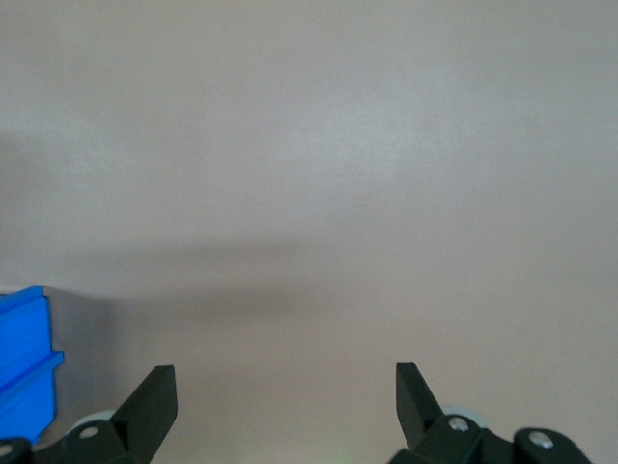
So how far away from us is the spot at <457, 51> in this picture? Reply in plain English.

Approximately 57.6 cm.

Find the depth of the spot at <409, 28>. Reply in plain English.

It's 57.2 cm away.

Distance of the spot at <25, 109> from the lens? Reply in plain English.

Roughly 58.8 cm.

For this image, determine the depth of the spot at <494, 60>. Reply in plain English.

Depth: 57.9 cm.

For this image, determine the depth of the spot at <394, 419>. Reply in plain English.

The camera is 66.5 cm from the spot at <394, 419>.

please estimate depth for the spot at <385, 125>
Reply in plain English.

Approximately 59.2 cm.

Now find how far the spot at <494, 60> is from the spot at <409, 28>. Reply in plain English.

14.2 cm

